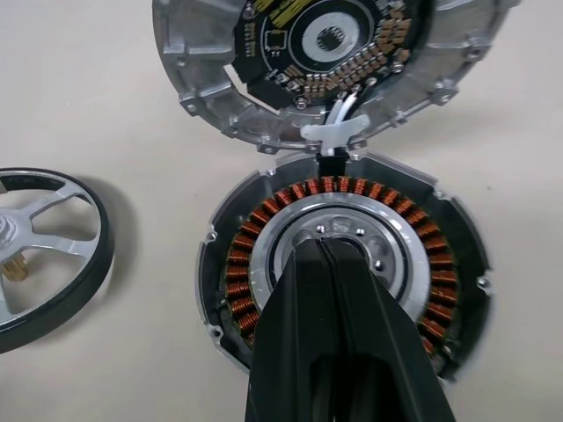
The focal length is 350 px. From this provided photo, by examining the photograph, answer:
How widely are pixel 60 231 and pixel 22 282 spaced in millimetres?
27

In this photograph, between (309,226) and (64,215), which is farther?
(64,215)

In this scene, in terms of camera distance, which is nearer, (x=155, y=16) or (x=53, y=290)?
(x=155, y=16)

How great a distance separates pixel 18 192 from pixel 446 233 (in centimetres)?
19.5

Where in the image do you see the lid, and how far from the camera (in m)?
(326, 61), 0.105 m

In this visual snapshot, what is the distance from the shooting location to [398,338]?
60mm

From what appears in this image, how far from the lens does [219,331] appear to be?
107 mm

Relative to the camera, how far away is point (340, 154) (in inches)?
5.35

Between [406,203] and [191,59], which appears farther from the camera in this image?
[406,203]

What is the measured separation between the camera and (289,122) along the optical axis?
0.401 ft

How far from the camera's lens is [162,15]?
3.14 inches

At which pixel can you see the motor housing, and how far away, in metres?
[368, 230], 0.122 metres

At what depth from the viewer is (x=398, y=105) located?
0.392 ft

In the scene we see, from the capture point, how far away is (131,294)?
0.147 meters

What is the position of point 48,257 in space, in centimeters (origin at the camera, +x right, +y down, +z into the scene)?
(-10.5, 2.0, 15.8)

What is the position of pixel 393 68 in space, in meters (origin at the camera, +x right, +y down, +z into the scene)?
(0.036, -0.045, 0.109)

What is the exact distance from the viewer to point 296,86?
0.112 m

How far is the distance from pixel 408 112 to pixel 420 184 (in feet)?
0.086

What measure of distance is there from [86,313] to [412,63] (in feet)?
0.505
